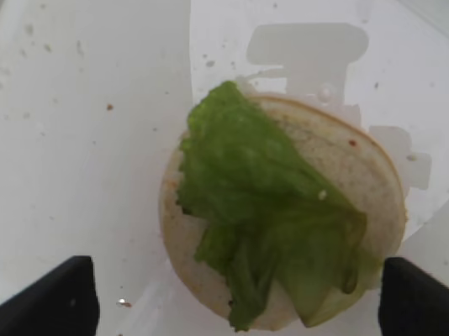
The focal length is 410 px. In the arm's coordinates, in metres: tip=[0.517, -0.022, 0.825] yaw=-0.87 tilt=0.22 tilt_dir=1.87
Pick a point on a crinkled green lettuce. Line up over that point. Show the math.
Crinkled green lettuce: pixel (261, 213)
Spot straight below the gripper: (251, 254)
Error right in the image ≈ 0.004 m
Error up in the image ≈ 0.015 m
Image right, in the arm's axes = (cos(yaw), sin(yaw)) = (cos(-0.87), sin(-0.87)) = (0.645, -0.764)
Image up, in the arm's axes = (-sin(yaw), cos(yaw)) = (0.764, 0.645)
Move = error right · image right + error up · image up = 0.004 · (0.645, -0.764) + 0.015 · (0.764, 0.645) = (0.014, 0.007) m
Goal = tip + move = (0.517, -0.022) + (0.014, 0.007) = (0.531, -0.015) m
Length of the move = √(0.014² + 0.007²) = 0.016 m
Lined up already (within 0.02 m)? 0.016 < 0.02, so yes
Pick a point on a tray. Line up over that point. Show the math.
Tray: pixel (69, 112)
Spot straight below the gripper: (251, 254)
Error right in the image ≈ -0.077 m
Error up in the image ≈ 0.042 m
Image right, in the arm's axes = (cos(yaw), sin(yaw)) = (cos(-0.87), sin(-0.87)) = (0.645, -0.764)
Image up, in the arm's axes = (-sin(yaw), cos(yaw)) = (0.764, 0.645)
Move = error right · image right + error up · image up = -0.077 · (0.645, -0.764) + 0.042 · (0.764, 0.645) = (-0.018, 0.086) m
Goal = tip + move = (0.517, -0.022) + (-0.018, 0.086) = (0.499, 0.064) m
Length of the move = √((-0.018)² + 0.086²) = 0.088 m
Lined up already (within 0.02 m)? 0.088 ≥ 0.02, so no
